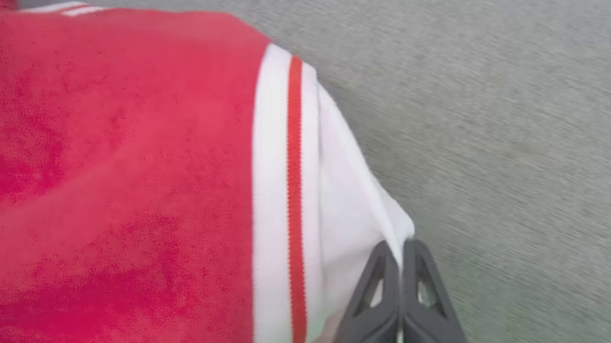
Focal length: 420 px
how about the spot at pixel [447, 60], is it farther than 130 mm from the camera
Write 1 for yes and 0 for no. 1
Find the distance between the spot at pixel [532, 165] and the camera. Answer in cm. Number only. 16.9
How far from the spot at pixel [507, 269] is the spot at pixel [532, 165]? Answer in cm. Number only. 4.8
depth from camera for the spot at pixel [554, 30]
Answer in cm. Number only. 20.2
